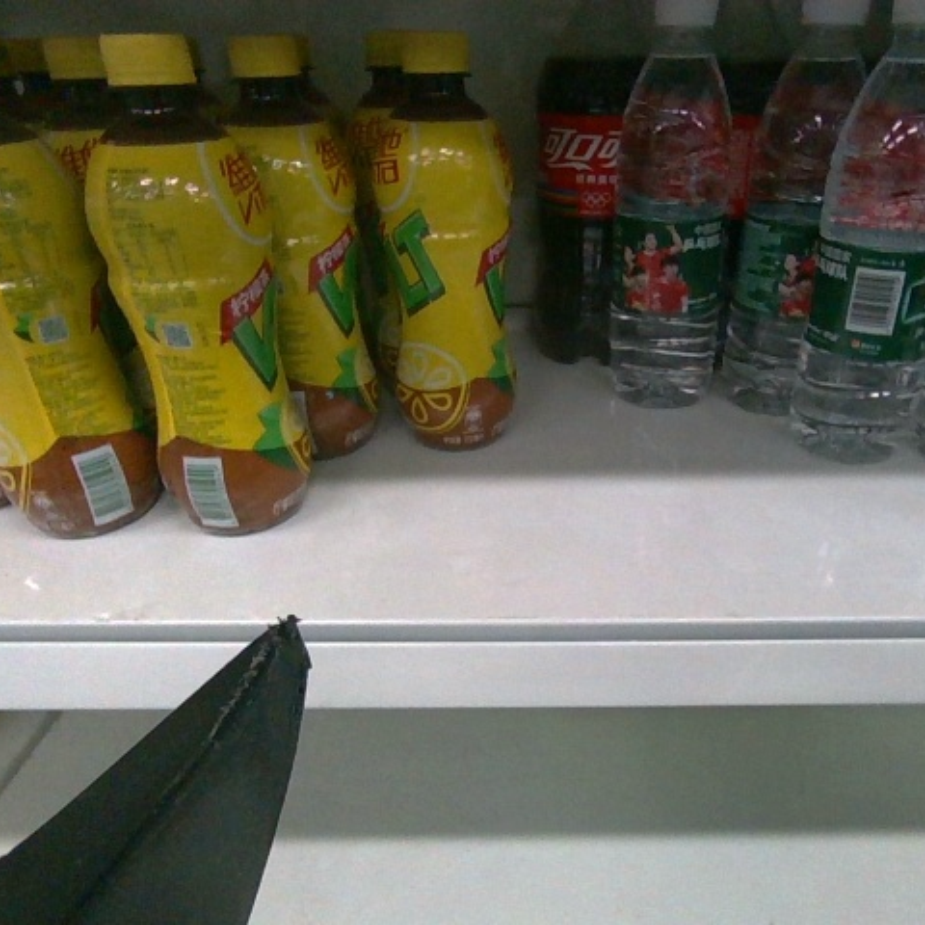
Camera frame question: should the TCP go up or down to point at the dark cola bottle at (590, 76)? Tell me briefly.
Up.
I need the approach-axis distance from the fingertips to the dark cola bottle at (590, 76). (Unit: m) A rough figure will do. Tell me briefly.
The dark cola bottle at (590, 76): 0.43 m.
